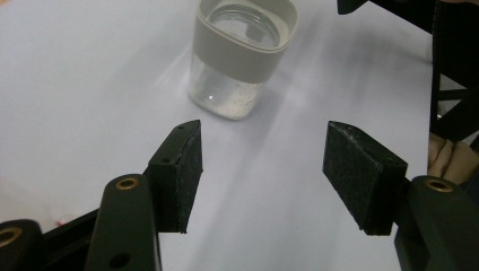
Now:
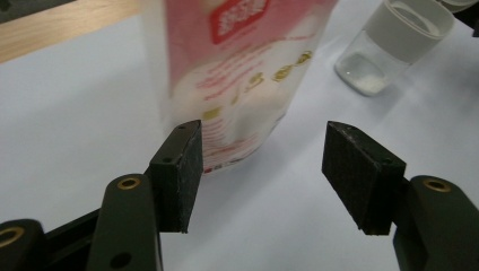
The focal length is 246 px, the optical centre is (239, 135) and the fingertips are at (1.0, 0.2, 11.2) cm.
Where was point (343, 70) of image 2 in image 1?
[198, 97]
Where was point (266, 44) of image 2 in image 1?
out of view
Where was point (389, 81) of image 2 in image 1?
[253, 102]
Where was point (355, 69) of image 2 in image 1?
[213, 93]
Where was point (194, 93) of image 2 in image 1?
out of view
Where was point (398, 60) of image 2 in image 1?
[246, 83]
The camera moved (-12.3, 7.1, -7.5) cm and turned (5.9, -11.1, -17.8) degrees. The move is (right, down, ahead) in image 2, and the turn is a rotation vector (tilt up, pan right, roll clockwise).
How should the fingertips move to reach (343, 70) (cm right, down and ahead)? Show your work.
Match in image 1: (198, 97)
Lens distortion: small
With the camera's turn undone = (198, 97) rotated by (-5.9, 11.1, 17.8) degrees = (255, 119)
Parallax in x = 255 - 343 = -88 px
Pixels from centre = 255 - 239 = 16 px
Depth = (focal length * move right - pixels from centre * move ahead) / parallax = (246 * (-12.3) - 16 * (-7.5)) / (-88) = (-3025.8 - (-120)) / (-88) = -2905.8 / (-88) = 33.0 cm
Right of the camera = (x - centre x) * depth / focal length = (343 - 239) * 33.0 / 246 = 14.0 cm
Down from the camera = (y - centre y) * depth / focal length = (70 - 135) * 33.0 / 246 = -8.7 cm
Offset = (right, down, depth) - fingertips = (14.0, -8.7, 33.0) - (1.0, 0.2, 11.2) = (13.0, -8.9, 21.8) cm
Would the fingertips close on that exact spot? no
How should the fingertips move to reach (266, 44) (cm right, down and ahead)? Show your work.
Match in image 1: out of view, so can't triangulate
Depth ≈ 12.1 cm
Right of the camera = (x - centre x) * depth / focal length = (266 - 239) * 12.1 / 246 = 1.3 cm
Down from the camera = (y - centre y) * depth / focal length = (44 - 135) * 12.1 / 246 = -4.5 cm
Offset = (right, down, depth) - fingertips = (1.3, -4.5, 12.1) - (1.0, 0.2, 11.2) = (0.3, -4.7, 0.9) cm
Would the fingertips close on that exact spot? no
